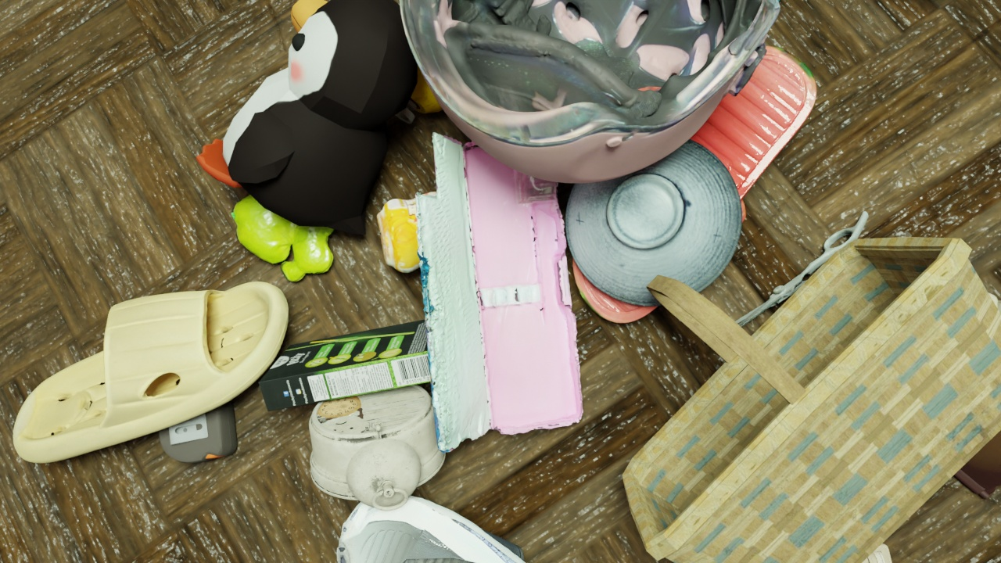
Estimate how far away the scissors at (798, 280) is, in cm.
58.2
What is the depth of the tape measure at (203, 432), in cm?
60.8
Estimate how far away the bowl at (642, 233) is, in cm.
53.9
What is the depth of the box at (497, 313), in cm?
54.9
